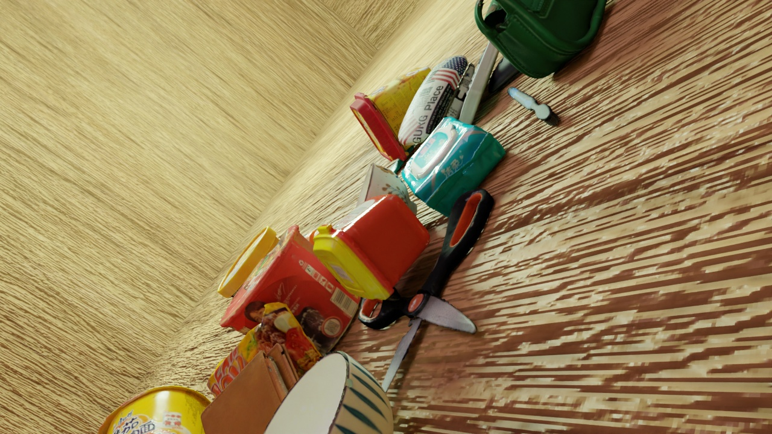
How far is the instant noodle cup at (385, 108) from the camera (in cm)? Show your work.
Endpoints: (402, 75), (402, 161)
Actual size ≈ 13.2 cm
Size in pixels = 161 - 75 = 86 px
Focal length ≈ 550 px
Distance = focal length × actual size / size in pixels = 550 × 13.2 / 86 = 84.4 cm
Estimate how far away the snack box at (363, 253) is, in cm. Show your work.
Endpoints: (335, 279), (412, 211)
Actual size ≈ 9.2 cm
Size in pixels = √((412 - 335)² + (279 - 211)²) = 103 px
Distance = focal length × actual size / size in pixels = 550 × 9.2 / 103 = 49.1 cm
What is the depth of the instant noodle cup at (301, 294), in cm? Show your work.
Endpoints: (298, 226), (222, 327)
Actual size ≈ 14.2 cm
Size in pixels = √((298 - 222)² + (327 - 226)²) = 126 px
Distance = focal length × actual size / size in pixels = 550 × 14.2 / 126 = 62.0 cm
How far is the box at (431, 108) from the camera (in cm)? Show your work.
Endpoints: (463, 56), (407, 149)
Actual size ≈ 14.7 cm
Size in pixels = √((463 - 407)² + (149 - 56)²) = 109 px
Distance = focal length × actual size / size in pixels = 550 × 14.7 / 109 = 74.2 cm
